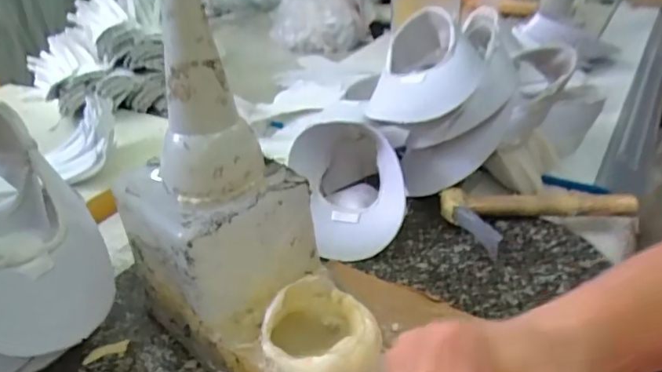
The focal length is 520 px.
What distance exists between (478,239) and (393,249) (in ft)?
0.256

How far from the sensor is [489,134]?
0.519 m

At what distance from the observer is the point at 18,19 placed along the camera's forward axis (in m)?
2.151

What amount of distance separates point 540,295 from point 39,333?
37.2cm

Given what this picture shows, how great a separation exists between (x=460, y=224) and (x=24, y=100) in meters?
0.816

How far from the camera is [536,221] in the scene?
1.656ft

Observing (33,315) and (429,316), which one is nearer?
(33,315)

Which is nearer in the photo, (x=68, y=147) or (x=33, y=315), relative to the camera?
(x=33, y=315)

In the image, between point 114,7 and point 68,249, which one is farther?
point 114,7

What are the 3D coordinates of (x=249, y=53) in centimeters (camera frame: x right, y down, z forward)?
(-19.3, -31.5, 123.6)

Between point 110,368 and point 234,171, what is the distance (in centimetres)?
18.1

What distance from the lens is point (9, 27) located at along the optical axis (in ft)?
6.979

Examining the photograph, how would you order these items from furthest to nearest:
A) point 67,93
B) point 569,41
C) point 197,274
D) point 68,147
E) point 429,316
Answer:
point 569,41 → point 67,93 → point 68,147 → point 429,316 → point 197,274

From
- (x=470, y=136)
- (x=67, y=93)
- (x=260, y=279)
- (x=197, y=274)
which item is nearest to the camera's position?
(x=197, y=274)

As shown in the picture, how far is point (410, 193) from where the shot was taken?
0.577 m

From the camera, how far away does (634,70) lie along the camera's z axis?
2.975 ft

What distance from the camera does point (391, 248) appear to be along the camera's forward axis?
47.6 centimetres

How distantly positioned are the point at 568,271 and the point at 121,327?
37.5 cm

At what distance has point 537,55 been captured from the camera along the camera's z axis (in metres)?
0.593

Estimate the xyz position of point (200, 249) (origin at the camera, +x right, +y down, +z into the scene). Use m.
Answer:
(-0.079, 0.039, 0.313)

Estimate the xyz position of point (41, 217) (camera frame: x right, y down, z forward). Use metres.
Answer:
(-0.223, 0.024, 0.395)

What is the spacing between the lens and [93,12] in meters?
0.954

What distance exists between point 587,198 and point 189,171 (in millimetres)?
384
